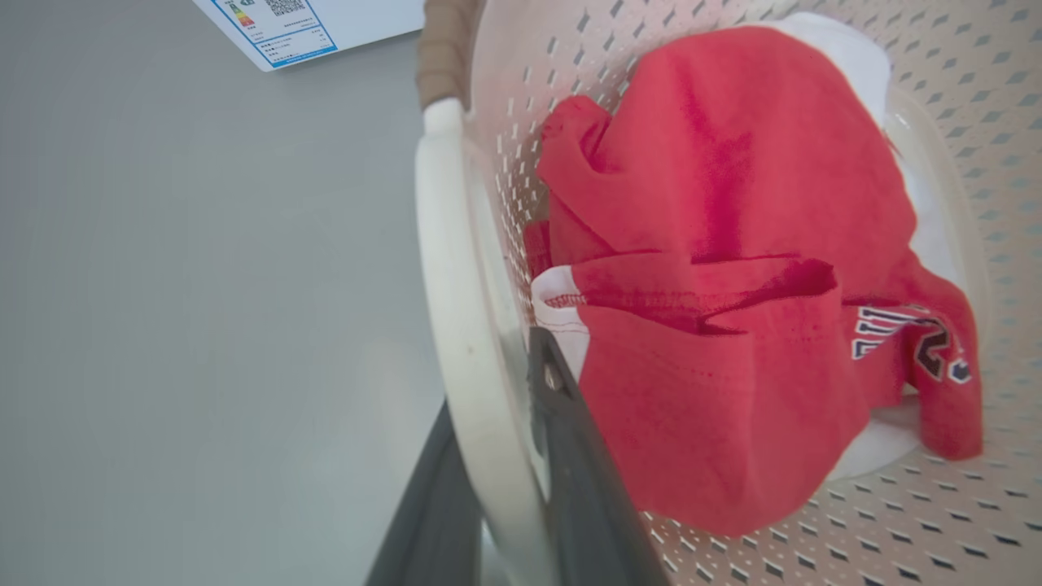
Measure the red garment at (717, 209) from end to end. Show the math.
Physical size ≈ 17.2 cm
Edge pixels: (652, 52), (827, 473)
Size in the image = √((827 - 652)² + (473 - 52)²) = 456 px
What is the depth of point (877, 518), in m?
0.150
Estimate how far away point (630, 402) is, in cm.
12.9
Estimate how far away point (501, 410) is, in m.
0.065
